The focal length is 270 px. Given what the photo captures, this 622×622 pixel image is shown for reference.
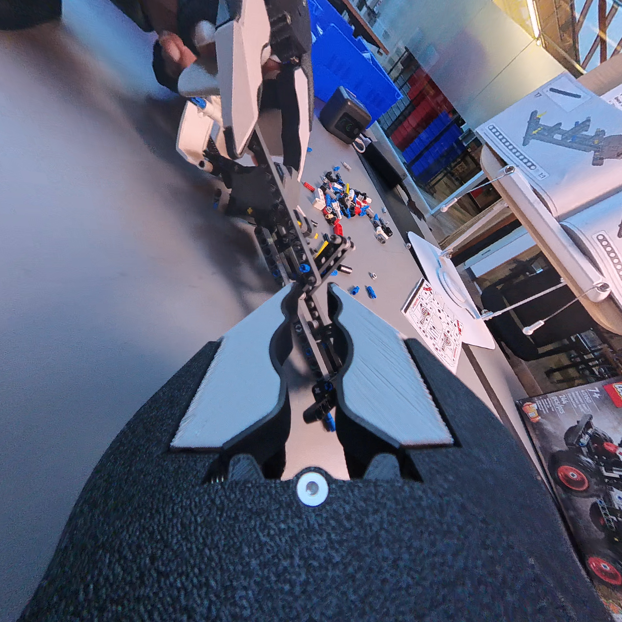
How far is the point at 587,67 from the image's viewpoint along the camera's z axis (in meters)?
3.374

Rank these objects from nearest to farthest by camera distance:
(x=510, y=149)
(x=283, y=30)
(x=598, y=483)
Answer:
(x=283, y=30), (x=598, y=483), (x=510, y=149)

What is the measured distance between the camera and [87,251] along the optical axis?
145mm

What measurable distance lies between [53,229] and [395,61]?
6.154m

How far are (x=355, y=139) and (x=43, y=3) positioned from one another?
0.451m

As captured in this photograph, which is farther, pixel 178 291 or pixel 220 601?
pixel 178 291

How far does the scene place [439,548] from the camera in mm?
44

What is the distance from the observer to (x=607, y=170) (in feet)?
1.080

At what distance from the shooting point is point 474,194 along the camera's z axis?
4.623 metres

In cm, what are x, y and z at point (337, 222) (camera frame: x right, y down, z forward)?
(3.4, -10.9, 33.7)

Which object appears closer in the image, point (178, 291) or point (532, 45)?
point (178, 291)

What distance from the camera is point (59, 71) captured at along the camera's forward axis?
0.192 metres

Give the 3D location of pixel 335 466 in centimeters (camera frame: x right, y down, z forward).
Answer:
(1.6, 9.9, 17.2)

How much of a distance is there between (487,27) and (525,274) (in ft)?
12.766

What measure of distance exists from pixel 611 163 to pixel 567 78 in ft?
0.498

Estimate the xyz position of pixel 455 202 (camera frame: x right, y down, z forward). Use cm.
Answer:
(253.6, -189.0, 472.6)

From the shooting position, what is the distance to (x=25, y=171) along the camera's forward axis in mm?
146

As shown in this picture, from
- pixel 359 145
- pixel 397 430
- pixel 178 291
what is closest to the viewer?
pixel 397 430

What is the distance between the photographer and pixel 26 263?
12.7 cm

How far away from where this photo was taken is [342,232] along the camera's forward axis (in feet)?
1.117

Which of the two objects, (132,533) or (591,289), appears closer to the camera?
(132,533)

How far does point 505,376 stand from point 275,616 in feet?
1.761

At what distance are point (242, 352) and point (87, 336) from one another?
0.088 metres
